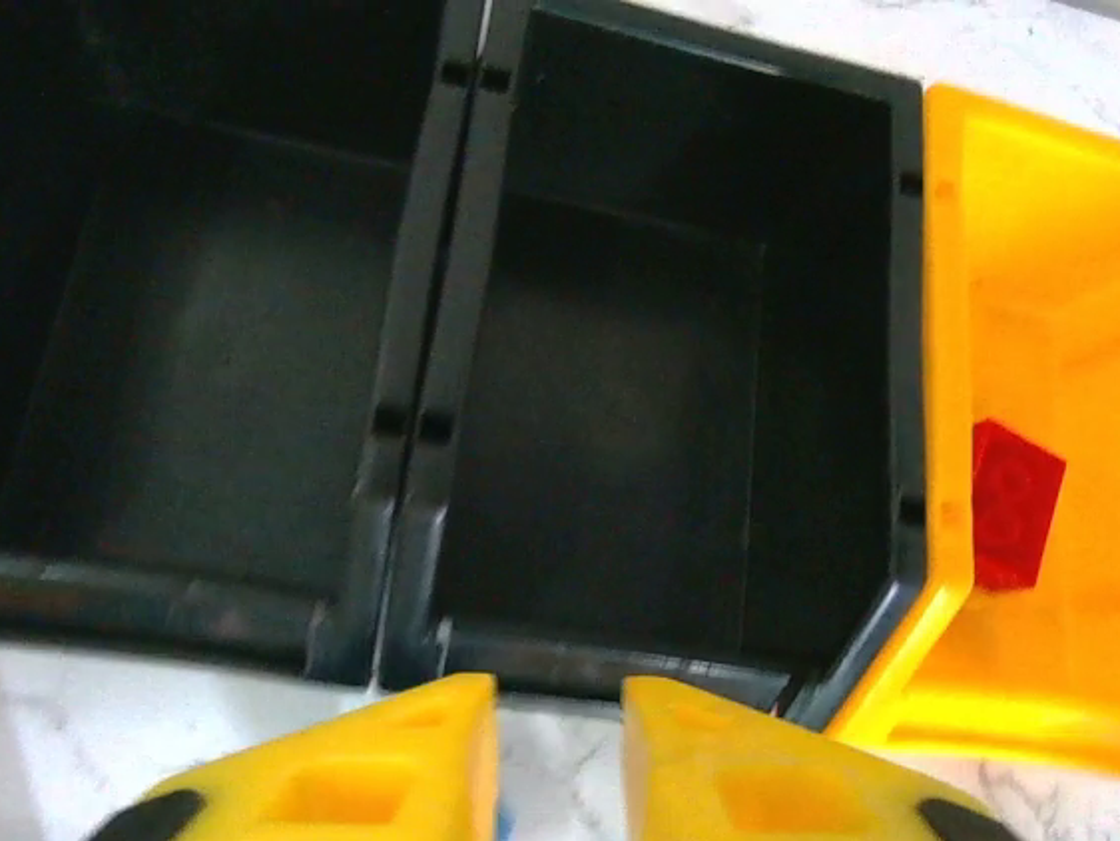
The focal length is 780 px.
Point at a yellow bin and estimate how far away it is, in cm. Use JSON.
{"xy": [1115, 240], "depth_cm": 25.1}
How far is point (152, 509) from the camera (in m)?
0.22
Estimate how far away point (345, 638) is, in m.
0.18
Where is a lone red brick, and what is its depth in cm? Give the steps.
Pixel: (1015, 503)
Endpoints: (1019, 435), (1019, 588)
Size in pixels = 588 - 435 = 153 px
True size ~ 5.0 cm
Distance from the camera = focal length * true size / size in pixels = 780 * 5.0 / 153 = 25.5 cm
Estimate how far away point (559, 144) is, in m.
0.24
